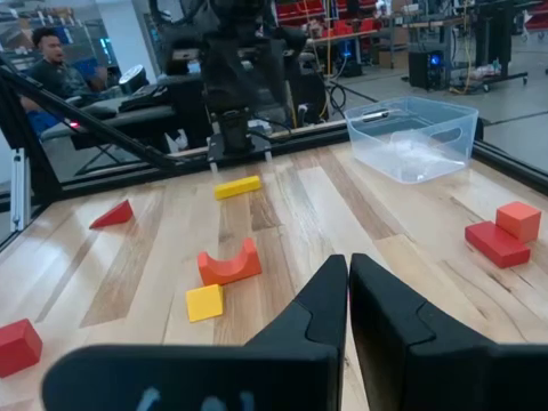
If a tool sits on the left side of the red-orange arch block at column 220, row 272 in the camera's view and pushes it sideways, will the red-orange arch block at column 220, row 272 move away from the gripper?
[A] no
[B] yes
[A] no
Measuring each object's horizontal distance from the right edge of the image, which is closer, the red block at column 13, row 346 or the orange cube at column 517, row 216?
[A] the orange cube
[B] the red block
[A] the orange cube
Which direction in the picture, left or right, would the orange cube at column 517, row 216 travel if it were pushed directly away from the gripper?
[A] right
[B] left
[A] right
If the photo were rotated 180 degrees, which side of the yellow block at column 206, row 307 would the red block at column 13, row 346 be on, right or left?
[A] right
[B] left
[A] right
From the camera's view, to which side is the yellow block at column 206, row 307 displaced from the gripper, left or right?
[A] right
[B] left
[B] left
Taking rightward in the camera view as positive, is the sideways position of the red-orange arch block at column 220, row 272 minus that of the gripper negative or positive?
[A] positive
[B] negative
[B] negative
